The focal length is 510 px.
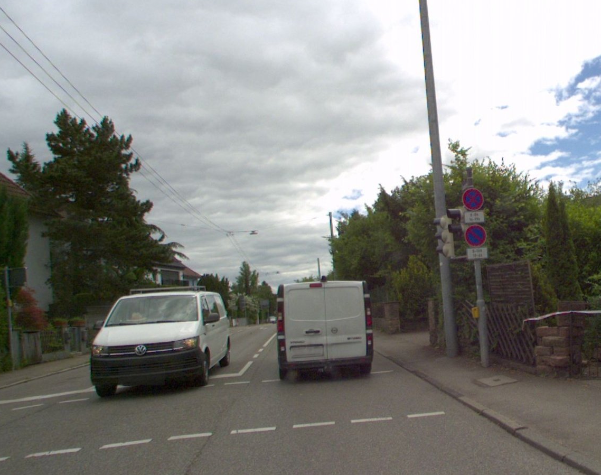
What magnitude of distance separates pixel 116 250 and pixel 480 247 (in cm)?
2832

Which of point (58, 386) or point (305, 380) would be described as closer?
point (305, 380)

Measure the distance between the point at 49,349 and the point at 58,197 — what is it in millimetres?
12498

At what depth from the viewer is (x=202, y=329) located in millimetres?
10883

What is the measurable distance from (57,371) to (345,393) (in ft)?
43.0

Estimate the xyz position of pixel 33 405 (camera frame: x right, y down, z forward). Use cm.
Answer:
(-452, 303, 1074)

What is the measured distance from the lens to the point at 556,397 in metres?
5.85

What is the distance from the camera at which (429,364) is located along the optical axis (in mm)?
10254

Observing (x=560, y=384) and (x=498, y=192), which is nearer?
(x=560, y=384)

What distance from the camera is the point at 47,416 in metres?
9.11

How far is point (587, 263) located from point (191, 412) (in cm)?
824

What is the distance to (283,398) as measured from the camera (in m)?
8.42

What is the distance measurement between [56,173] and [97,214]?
9.16 feet

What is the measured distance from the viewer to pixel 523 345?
8.03 m

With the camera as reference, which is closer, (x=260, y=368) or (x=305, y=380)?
(x=305, y=380)

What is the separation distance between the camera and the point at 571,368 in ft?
22.6

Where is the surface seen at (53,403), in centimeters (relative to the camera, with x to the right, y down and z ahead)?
(-415, 298, 1058)

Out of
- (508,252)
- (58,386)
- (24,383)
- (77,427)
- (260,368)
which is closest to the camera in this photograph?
(77,427)

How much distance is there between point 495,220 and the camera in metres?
11.8

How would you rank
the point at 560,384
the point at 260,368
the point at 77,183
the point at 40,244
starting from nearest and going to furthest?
the point at 560,384
the point at 260,368
the point at 77,183
the point at 40,244

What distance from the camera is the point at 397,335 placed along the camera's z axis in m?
18.4

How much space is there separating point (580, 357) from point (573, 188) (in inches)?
576

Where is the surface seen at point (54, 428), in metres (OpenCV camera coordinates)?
(-3.18, 2.62, 8.09)
